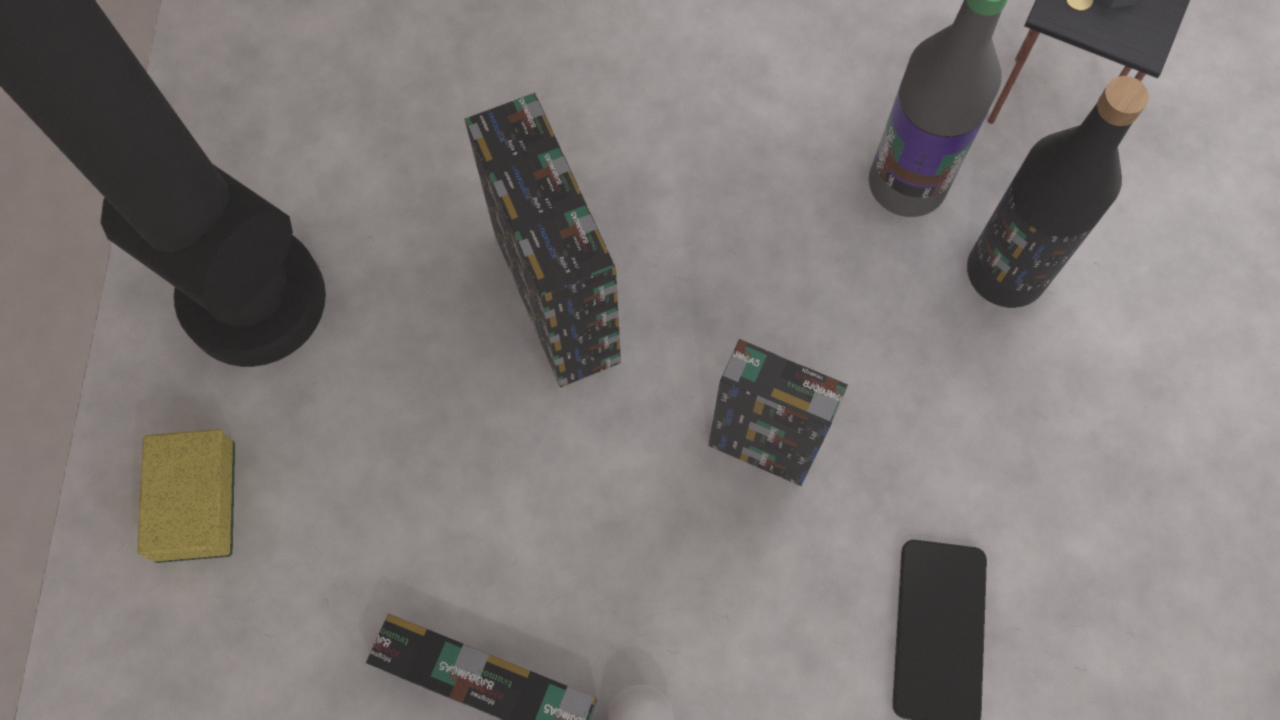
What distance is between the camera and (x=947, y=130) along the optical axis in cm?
101.6

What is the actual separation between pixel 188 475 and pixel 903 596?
61.0cm

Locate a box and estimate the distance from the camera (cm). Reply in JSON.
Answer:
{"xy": [773, 412], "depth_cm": 93.4}

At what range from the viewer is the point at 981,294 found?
1136 mm

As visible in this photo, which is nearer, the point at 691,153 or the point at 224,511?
the point at 224,511

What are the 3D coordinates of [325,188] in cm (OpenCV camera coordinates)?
(-29.9, -16.3, 117.8)

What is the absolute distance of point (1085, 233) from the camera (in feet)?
3.274

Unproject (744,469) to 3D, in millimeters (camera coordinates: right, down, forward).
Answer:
(91, 96, 1084)

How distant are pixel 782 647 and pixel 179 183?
0.595 metres

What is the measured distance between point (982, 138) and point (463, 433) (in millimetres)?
569

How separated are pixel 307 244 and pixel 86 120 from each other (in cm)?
39.8

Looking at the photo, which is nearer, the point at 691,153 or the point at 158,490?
the point at 158,490

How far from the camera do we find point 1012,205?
100.8cm

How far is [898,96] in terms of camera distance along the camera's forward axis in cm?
104.1

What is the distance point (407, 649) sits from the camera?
99.5 cm

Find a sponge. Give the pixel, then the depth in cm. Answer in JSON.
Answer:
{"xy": [186, 496], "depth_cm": 103.7}

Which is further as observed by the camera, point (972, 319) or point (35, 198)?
point (35, 198)

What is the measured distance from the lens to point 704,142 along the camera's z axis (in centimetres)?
119.4

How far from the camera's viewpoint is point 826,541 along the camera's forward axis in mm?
1062
